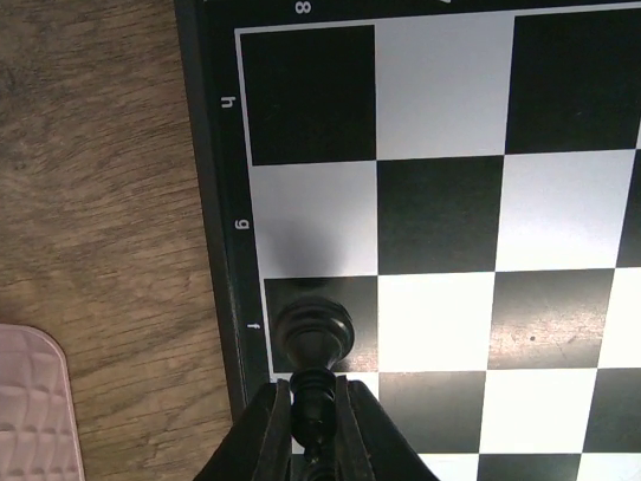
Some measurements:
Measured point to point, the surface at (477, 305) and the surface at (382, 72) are 68 millimeters apart.
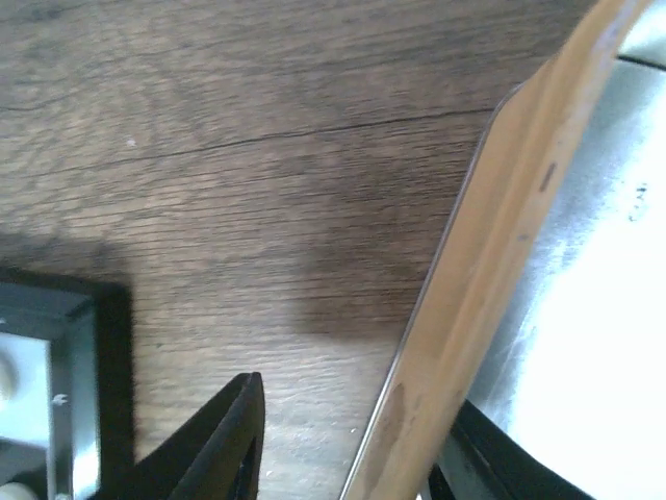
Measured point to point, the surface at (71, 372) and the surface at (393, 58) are 119 millimeters apart.
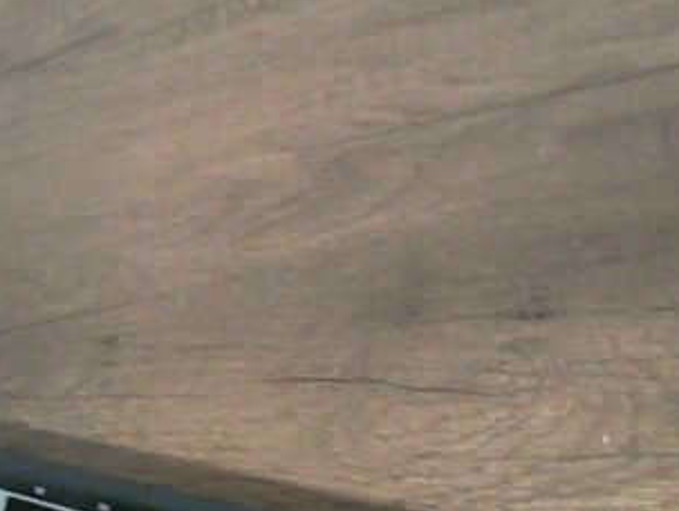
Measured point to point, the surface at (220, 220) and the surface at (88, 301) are 67 millimeters apart.
